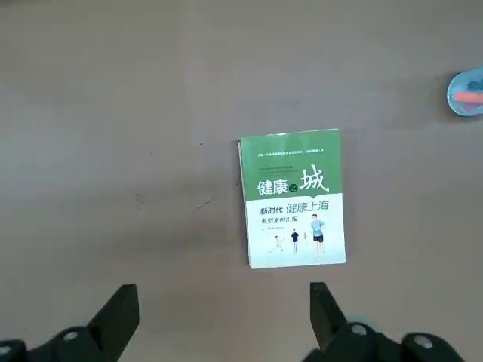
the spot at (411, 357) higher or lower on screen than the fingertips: Lower.
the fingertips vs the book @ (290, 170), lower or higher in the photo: Lower.
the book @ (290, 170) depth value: 0.512m.
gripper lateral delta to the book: 0.092m to the right.
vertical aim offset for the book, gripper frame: 0.034m up.
